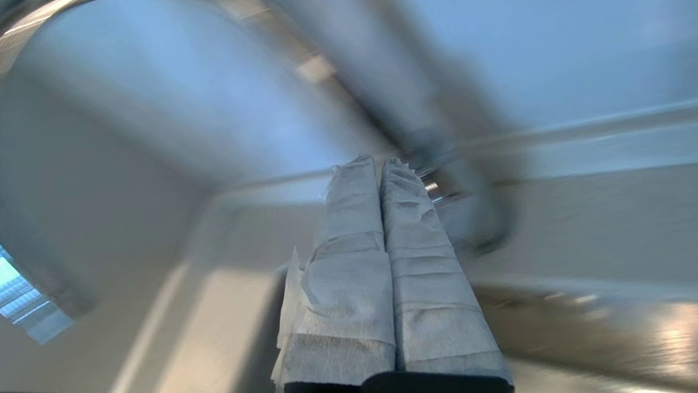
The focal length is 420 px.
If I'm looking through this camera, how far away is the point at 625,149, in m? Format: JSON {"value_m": 0.297}
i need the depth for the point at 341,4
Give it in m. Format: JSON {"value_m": 0.274}
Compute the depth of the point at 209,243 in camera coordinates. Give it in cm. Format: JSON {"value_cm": 63.5}
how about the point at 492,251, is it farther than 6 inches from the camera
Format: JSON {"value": true}
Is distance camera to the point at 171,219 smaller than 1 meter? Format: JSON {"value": true}
